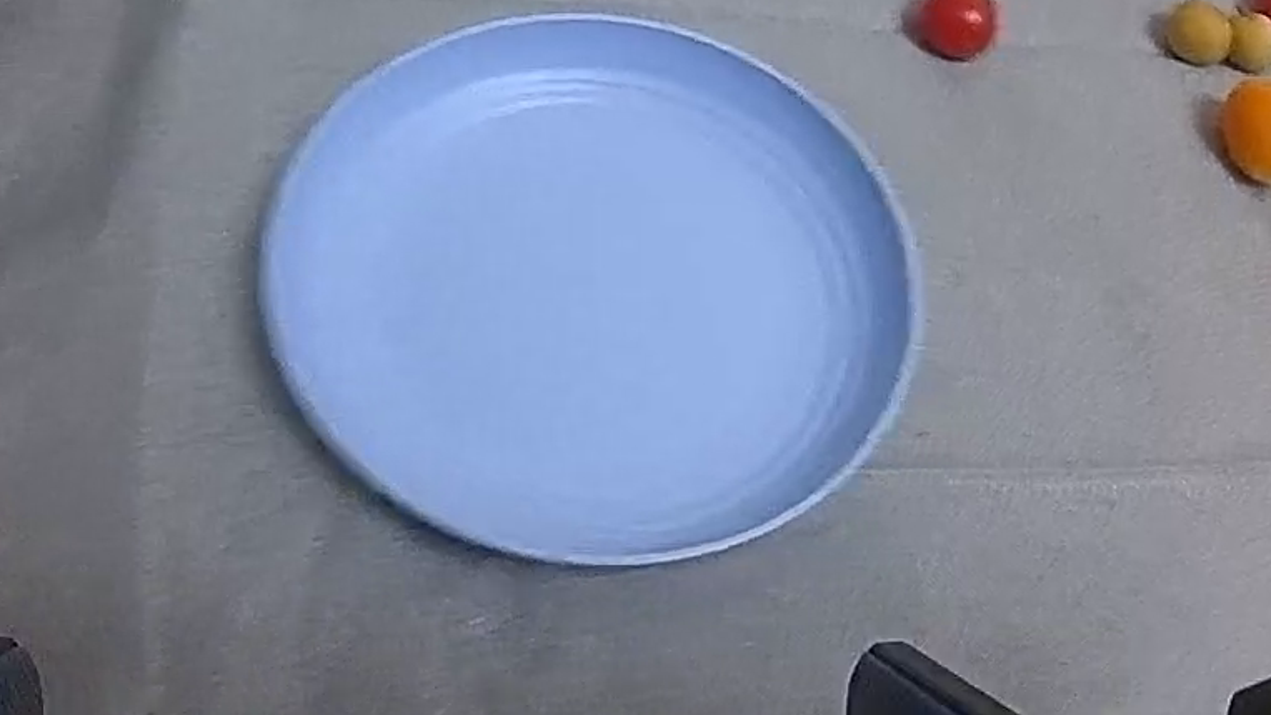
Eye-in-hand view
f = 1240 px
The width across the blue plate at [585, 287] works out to 7.6 inches.
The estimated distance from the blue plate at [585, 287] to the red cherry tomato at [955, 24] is 7.2 inches.
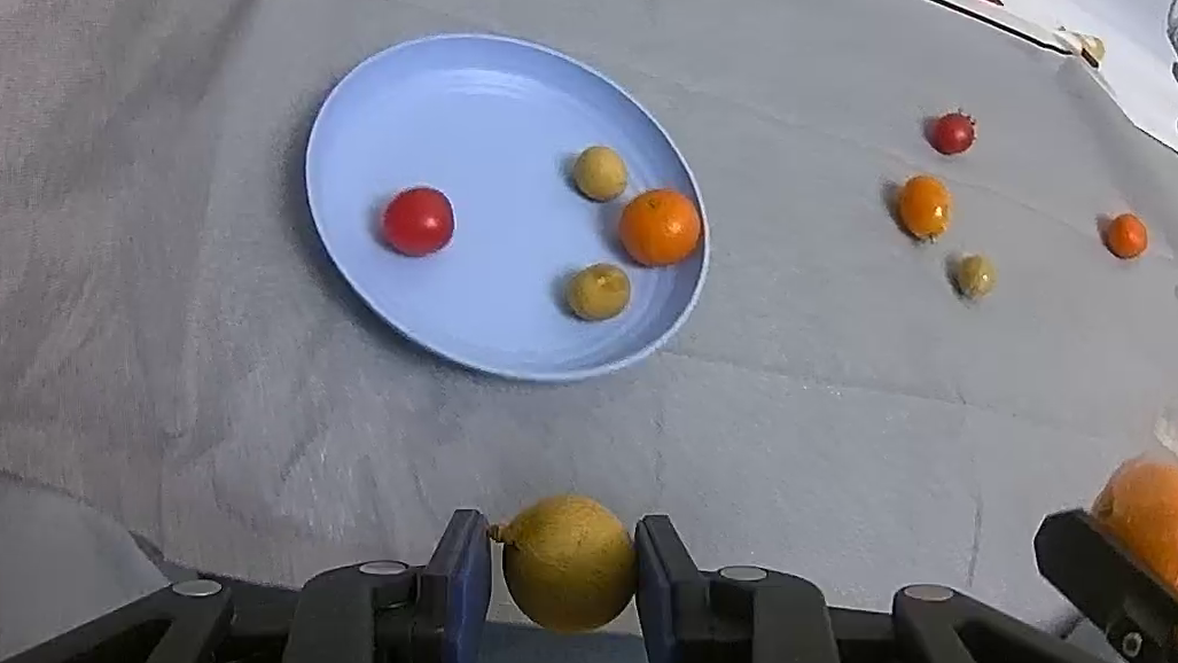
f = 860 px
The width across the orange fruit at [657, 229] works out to 1.6 inches.
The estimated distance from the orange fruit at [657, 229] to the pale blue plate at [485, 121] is 4.1 inches.
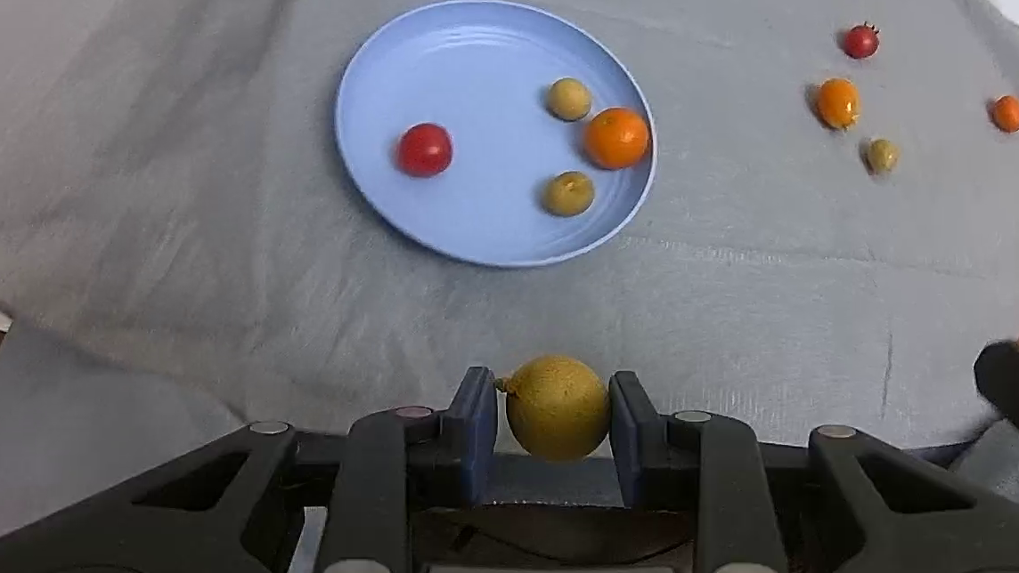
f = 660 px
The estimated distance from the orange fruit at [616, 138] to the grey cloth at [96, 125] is 11.1 inches.
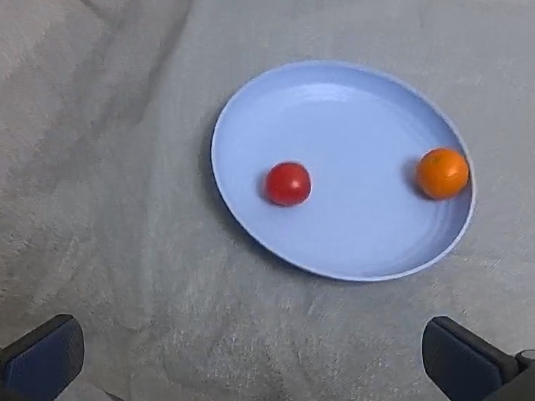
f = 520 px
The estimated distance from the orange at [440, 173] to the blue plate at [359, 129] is 3.0 inches.
